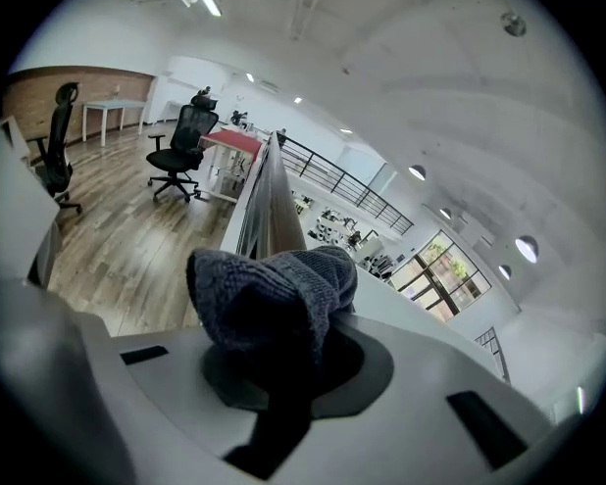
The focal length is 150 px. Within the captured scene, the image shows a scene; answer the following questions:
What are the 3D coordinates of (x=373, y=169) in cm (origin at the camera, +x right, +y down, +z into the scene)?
(333.4, -348.8, 619.4)

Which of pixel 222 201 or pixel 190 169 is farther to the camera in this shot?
pixel 222 201

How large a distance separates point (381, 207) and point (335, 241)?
2.68m

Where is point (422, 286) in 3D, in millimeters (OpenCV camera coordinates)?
(5786, 2206, 5938)

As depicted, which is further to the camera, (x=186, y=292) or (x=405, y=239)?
(x=405, y=239)

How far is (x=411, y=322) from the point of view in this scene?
1.13m

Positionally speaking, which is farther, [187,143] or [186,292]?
[187,143]

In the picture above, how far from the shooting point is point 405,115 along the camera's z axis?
7.743ft

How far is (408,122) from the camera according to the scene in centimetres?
253.5

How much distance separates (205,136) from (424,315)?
9.596ft

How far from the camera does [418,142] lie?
2.95 m

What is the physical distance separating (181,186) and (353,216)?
567.2 cm

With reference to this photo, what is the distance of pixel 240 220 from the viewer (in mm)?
1672

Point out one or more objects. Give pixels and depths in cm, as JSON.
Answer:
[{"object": "cloth", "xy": [272, 295], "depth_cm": 7.1}]

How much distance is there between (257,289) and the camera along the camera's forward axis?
0.228 feet

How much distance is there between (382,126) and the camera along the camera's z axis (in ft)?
10.72

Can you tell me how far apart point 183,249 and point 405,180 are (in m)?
7.54

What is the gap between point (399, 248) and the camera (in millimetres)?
7261
